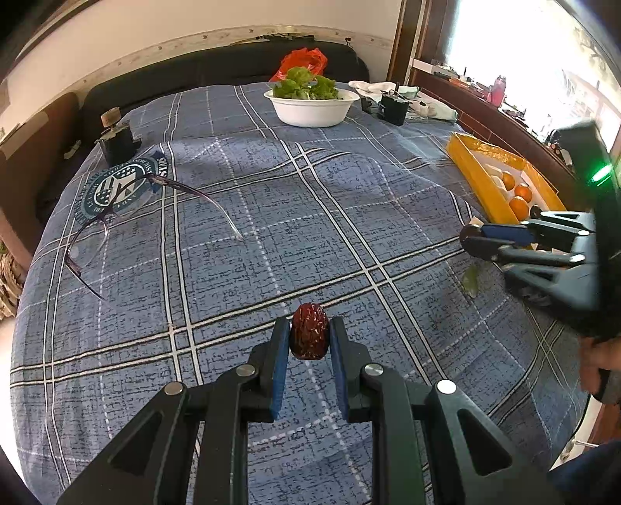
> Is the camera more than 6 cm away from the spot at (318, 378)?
Yes
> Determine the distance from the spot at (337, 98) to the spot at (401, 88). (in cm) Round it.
Roughly 26 cm.
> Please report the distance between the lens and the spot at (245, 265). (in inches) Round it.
Approximately 7 in.
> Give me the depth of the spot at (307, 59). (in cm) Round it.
It's roughly 77 cm from the lens.
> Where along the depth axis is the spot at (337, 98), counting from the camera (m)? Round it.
Its depth is about 0.34 m.
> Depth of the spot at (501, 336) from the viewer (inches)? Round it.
I'd say 6 in.
